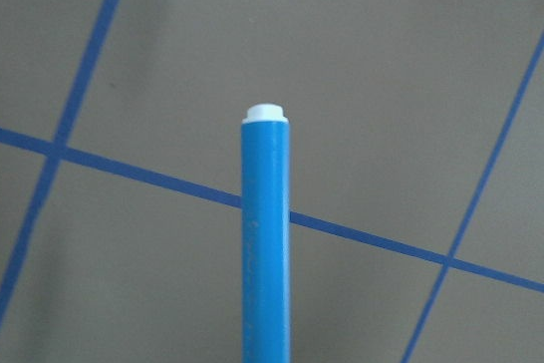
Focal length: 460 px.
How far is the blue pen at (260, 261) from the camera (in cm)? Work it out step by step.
Real size ≈ 1.3 cm
Edge pixels: (242, 261), (287, 261)
Size in pixels = 287 - 242 = 45 px
Depth = focal length · real size / size in pixels = 460 · 1.3 / 45 = 13.3 cm
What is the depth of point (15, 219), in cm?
32.7
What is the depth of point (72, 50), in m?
0.307
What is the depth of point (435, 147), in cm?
44.6
